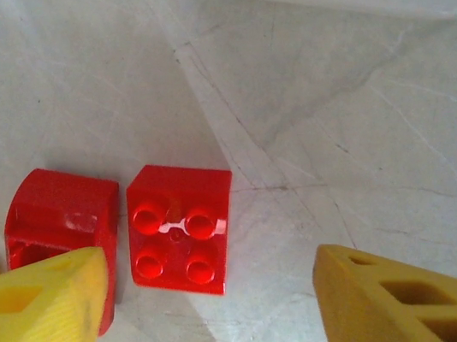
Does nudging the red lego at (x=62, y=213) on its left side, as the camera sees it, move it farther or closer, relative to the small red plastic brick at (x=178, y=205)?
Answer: closer
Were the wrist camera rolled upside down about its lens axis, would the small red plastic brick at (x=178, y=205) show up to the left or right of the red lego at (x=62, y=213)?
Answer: left
